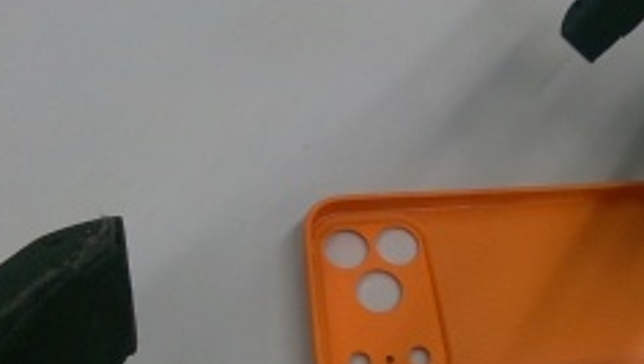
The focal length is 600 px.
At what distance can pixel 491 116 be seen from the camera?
262 millimetres

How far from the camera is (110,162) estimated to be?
244 mm

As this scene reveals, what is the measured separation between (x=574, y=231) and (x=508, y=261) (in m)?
0.032

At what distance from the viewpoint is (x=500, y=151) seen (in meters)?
0.250

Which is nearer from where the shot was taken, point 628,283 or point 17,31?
point 628,283

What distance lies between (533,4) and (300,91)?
0.455 feet

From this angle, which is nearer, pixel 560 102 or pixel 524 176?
pixel 524 176

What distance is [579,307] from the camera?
205 mm

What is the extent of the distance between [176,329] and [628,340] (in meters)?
0.156

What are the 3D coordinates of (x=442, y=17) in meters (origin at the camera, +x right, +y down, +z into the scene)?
(0.062, -0.083, 0.301)

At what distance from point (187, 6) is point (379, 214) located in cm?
15.3

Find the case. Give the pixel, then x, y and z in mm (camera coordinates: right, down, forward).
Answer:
(513, 288), at (69, 39, 209)

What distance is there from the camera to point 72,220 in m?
0.228

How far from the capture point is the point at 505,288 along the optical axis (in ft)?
0.685

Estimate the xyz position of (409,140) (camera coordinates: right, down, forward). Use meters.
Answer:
(0.038, -0.017, 0.253)

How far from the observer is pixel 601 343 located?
19.7 cm

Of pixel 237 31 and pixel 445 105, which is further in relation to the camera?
pixel 237 31

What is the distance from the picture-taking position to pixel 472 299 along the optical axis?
0.676 feet
